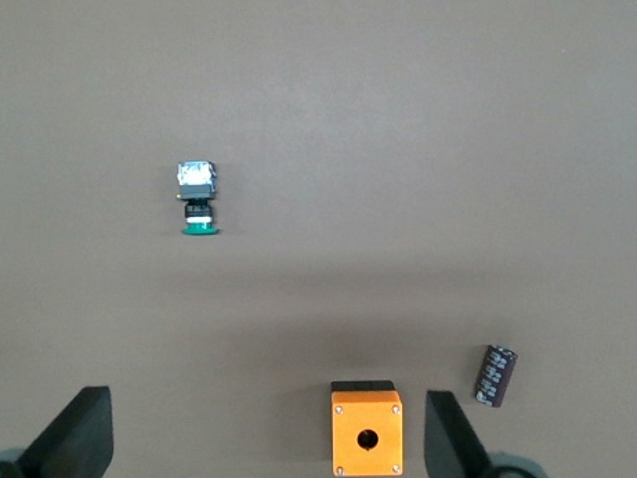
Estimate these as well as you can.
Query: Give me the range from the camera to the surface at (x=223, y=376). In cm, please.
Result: 61.9 centimetres
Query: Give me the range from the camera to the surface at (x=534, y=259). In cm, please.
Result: 60.7 centimetres
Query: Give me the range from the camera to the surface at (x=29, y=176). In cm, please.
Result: 59.1 centimetres
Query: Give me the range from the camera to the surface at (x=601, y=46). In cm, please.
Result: 58.0 centimetres
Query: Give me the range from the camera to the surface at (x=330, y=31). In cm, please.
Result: 57.6 centimetres
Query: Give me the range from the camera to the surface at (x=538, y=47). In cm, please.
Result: 58.0 centimetres
